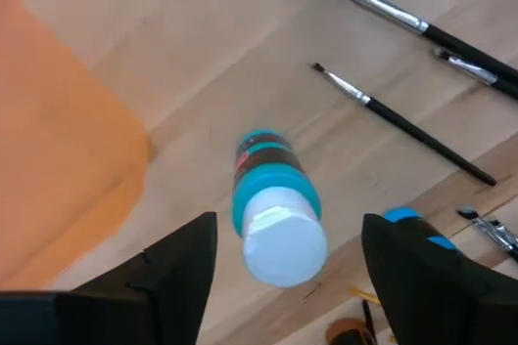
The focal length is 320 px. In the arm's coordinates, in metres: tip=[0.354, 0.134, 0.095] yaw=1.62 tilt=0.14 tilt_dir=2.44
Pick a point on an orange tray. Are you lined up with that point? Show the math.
Orange tray: at (25, 147)
Spot straight below the gripper: (291, 233)
Error right in the picture ≈ -0.136 m
Error up in the picture ≈ 0.021 m
Picture right, in the arm's axes = (cos(yaw), sin(yaw)) = (cos(1.62), sin(1.62)) = (-0.049, 0.999)
Picture up, in the arm's axes = (-sin(yaw), cos(yaw)) = (-0.999, -0.049)
Move = error right · picture right + error up · picture up = -0.136 · (-0.049, 0.999) + 0.021 · (-0.999, -0.049) = (-0.014, -0.137) m
Goal = tip + move = (0.354, 0.134) + (-0.014, -0.137) = (0.340, -0.003) m
Distance to move = √((-0.014)² + (-0.137)²) = 0.138 m
Lined up (within 0.02 m)? 0.138 ≥ 0.02, so no
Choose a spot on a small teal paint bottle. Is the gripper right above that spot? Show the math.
Small teal paint bottle: at (278, 220)
Spot straight below the gripper: (291, 233)
Error right in the picture ≈ -0.006 m
Error up in the picture ≈ 0.010 m
Picture right, in the arm's axes = (cos(yaw), sin(yaw)) = (cos(1.62), sin(1.62)) = (-0.049, 0.999)
Picture up, in the arm's axes = (-sin(yaw), cos(yaw)) = (-0.999, -0.049)
Move = error right · picture right + error up · picture up = -0.006 · (-0.049, 0.999) + 0.010 · (-0.999, -0.049) = (-0.010, -0.006) m
Goal = tip + move = (0.354, 0.134) + (-0.010, -0.006) = (0.344, 0.128) m
Distance to move = √((-0.010)² + (-0.006)²) = 0.012 m
Lined up (within 0.02 m)? 0.012 < 0.02, so yes
